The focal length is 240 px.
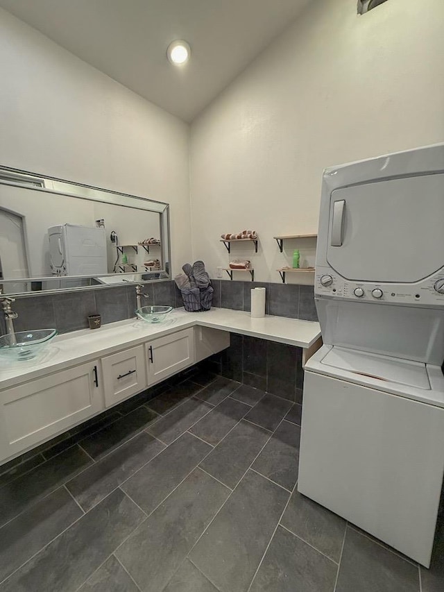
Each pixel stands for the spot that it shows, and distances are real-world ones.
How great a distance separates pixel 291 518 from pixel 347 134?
7.64 feet

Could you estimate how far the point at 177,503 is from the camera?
125cm

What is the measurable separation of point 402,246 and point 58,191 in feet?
6.68

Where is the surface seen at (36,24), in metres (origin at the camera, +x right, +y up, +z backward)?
(-1.10, 1.61, -1.40)

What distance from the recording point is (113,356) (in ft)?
4.88

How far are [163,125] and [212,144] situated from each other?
48 cm

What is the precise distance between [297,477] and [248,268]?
1.53 meters

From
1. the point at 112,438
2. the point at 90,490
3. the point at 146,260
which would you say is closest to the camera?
the point at 90,490

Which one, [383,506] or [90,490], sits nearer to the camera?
[383,506]

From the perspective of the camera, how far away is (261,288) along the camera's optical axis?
207 centimetres

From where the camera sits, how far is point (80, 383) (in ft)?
4.43

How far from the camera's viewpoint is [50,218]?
157 cm

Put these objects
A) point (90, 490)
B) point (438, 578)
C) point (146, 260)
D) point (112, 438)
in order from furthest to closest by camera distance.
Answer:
point (146, 260) → point (112, 438) → point (90, 490) → point (438, 578)

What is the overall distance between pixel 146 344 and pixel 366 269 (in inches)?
56.4

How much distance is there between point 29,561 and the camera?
40.0 inches

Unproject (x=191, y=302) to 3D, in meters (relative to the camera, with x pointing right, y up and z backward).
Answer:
(-0.30, -0.07, -2.31)

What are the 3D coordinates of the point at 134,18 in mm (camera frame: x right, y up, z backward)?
(-551, 1742, -1481)

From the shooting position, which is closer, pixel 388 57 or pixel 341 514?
pixel 341 514

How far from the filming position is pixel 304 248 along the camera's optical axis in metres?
1.90

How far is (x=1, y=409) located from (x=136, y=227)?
1.52 m

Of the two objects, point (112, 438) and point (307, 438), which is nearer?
point (307, 438)

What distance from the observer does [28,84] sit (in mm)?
1431

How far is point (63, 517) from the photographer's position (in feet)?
3.91
